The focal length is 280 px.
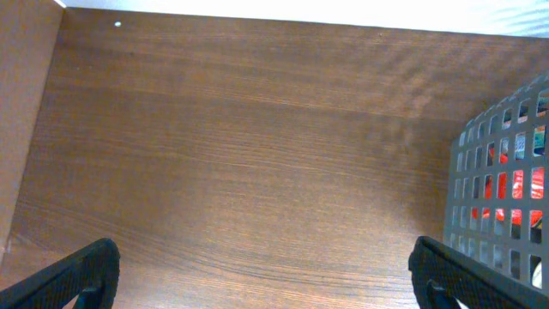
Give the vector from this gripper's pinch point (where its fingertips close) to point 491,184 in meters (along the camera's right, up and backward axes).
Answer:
(0.228, 0.002, -0.194)

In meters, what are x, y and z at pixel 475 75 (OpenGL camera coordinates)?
(0.314, 0.124, -0.433)

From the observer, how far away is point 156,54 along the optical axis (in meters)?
0.480

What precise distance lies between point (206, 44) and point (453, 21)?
0.396 m

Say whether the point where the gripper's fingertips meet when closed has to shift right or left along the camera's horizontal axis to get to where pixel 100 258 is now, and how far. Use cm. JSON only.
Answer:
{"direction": "left", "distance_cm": 5.0}

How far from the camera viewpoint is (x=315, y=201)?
42.2cm

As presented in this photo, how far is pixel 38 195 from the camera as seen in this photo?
1.505 ft

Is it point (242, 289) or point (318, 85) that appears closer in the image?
point (242, 289)

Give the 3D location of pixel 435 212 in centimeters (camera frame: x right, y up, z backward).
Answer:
(23.5, -8.4, -40.7)

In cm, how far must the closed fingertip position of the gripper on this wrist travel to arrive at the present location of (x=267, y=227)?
33.5

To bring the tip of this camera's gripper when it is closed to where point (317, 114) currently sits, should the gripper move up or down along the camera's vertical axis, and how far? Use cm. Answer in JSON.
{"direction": "up", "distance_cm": 9.8}

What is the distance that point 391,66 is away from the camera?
445mm

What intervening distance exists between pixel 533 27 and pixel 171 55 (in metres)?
0.570

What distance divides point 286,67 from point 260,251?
0.294 metres

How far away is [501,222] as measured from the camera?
27.3cm

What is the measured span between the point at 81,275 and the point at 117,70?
49.9 centimetres

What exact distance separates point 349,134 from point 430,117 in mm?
127

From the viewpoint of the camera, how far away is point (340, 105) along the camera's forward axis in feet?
1.450

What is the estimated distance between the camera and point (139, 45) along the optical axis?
486mm

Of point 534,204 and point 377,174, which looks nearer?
point 534,204

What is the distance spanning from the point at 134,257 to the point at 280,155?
0.277m

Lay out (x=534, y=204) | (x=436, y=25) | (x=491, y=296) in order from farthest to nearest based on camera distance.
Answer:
(x=436, y=25) → (x=534, y=204) → (x=491, y=296)

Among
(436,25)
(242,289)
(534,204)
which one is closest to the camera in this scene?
(534,204)

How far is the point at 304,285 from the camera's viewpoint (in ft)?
1.330

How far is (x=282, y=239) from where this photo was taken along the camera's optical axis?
0.417m

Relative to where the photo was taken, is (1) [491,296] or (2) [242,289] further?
(2) [242,289]

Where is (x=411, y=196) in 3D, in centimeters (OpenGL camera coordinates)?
(20.2, -6.1, -41.3)
